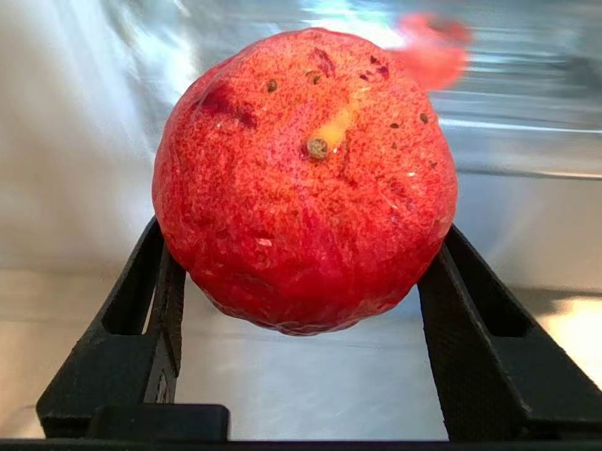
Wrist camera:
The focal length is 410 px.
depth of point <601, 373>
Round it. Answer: Depth: 44 inches.
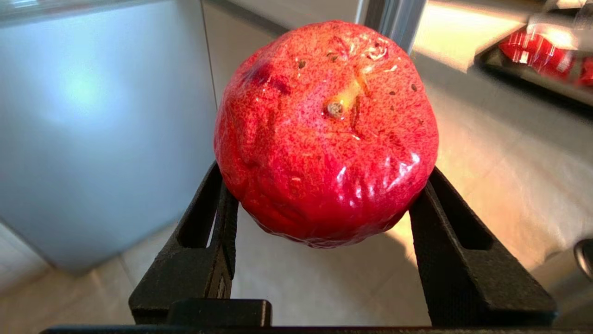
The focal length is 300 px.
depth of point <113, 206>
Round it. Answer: Depth: 36 inches.
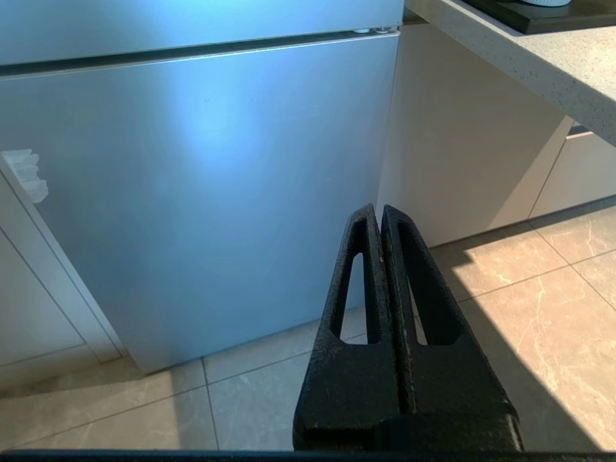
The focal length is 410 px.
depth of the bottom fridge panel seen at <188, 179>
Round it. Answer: Depth: 29 inches.
